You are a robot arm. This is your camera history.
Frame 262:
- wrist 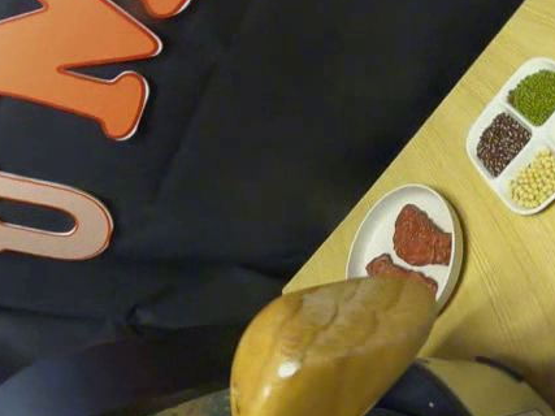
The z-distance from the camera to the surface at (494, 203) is 41.0 cm.
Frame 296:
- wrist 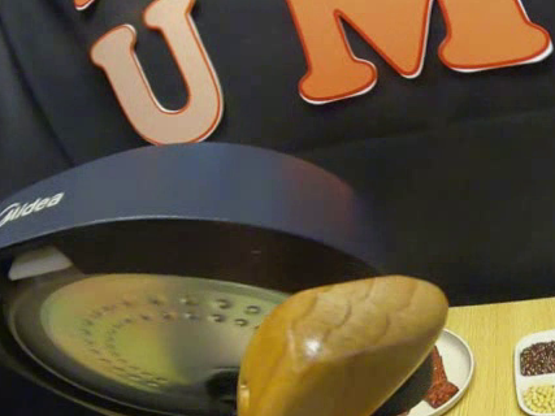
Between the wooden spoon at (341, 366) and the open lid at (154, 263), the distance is 5.1 cm.
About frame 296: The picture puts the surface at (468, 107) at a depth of 48.7 cm.
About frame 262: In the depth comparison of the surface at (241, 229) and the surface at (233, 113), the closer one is the surface at (233, 113).
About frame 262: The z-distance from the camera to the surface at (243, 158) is 62.0 cm.
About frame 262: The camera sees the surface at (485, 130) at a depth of 43.8 cm.
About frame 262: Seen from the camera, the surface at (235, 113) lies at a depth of 56.0 cm.
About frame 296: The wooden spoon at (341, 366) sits 7.3 cm from the camera.
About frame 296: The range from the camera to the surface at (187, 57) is 61.7 cm.
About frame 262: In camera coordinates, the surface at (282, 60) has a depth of 50.4 cm.
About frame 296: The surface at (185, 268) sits 9.6 cm from the camera.
